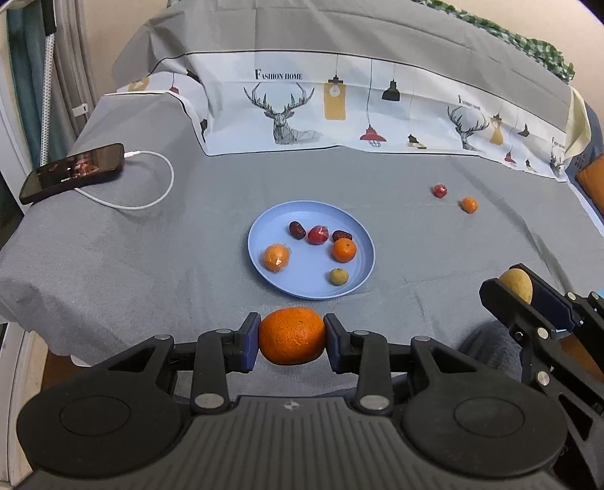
At what distance from the camera does the blue plate seen at x=362, y=271 appear?
a: 12.9 centimeters
b: 28.2 centimeters
c: 41.5 centimeters
d: 19.1 centimeters
Answer:
c: 41.5 centimeters
closest to cam between point x=347, y=293 and point x=142, y=243?
a: point x=142, y=243
b: point x=347, y=293
Answer:
a: point x=142, y=243
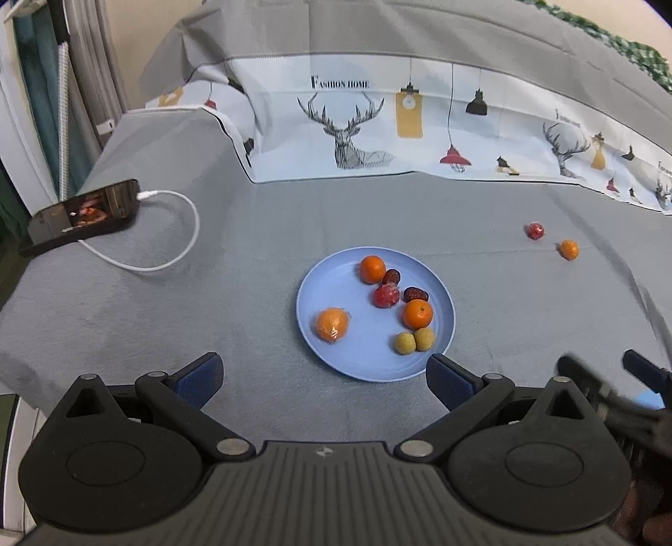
At what distance from the camera does the small orange seen at x=568, y=250 appear?
a: 17.0 centimeters
b: 27.7 centimeters
c: 10.4 centimeters
d: 45.2 centimeters
Answer:
d: 45.2 centimeters
closest to cam between point x=301, y=129 and the small red fruit seen at x=534, y=230?
a: point x=301, y=129
b: the small red fruit seen at x=534, y=230
Answer:
b: the small red fruit seen at x=534, y=230
